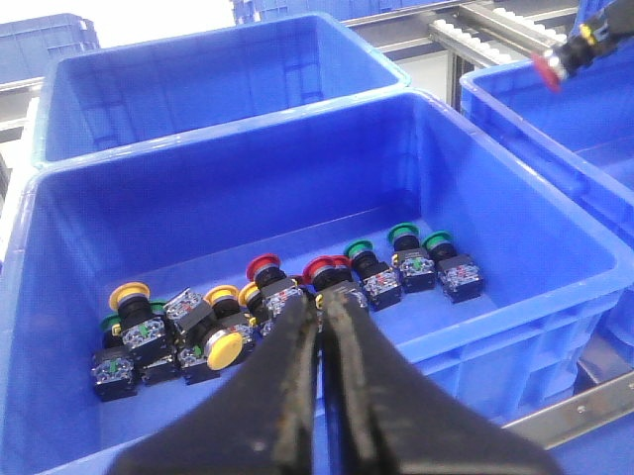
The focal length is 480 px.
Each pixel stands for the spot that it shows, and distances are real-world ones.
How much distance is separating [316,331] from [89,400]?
398mm

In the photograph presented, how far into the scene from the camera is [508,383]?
0.366 meters

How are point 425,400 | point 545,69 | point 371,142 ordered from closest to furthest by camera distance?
point 425,400 → point 545,69 → point 371,142

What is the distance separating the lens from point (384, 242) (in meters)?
0.591

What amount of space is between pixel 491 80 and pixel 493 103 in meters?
0.074

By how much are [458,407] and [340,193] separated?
1.776 ft

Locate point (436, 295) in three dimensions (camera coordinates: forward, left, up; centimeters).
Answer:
(52.4, -12.8, -8.6)

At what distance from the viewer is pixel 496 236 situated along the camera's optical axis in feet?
1.547

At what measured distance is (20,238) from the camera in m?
0.393

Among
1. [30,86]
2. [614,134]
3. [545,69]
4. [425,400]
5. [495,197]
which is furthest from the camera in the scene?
[30,86]

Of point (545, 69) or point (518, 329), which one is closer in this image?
point (518, 329)

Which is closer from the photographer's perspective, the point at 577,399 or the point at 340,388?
the point at 340,388

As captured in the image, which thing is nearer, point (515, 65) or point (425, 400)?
point (425, 400)

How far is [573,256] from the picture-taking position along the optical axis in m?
0.379

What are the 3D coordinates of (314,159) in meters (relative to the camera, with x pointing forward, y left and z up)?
(0.560, 0.004, 0.064)

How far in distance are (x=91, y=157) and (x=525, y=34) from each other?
0.954 metres

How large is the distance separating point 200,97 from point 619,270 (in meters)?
0.657

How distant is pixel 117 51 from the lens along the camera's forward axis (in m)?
0.722

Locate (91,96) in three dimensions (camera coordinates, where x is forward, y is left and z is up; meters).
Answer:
(0.745, 0.344, 0.181)

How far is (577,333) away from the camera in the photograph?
358 millimetres

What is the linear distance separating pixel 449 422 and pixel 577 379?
0.428m

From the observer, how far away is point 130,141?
804 millimetres

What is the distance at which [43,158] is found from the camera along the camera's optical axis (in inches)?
19.45
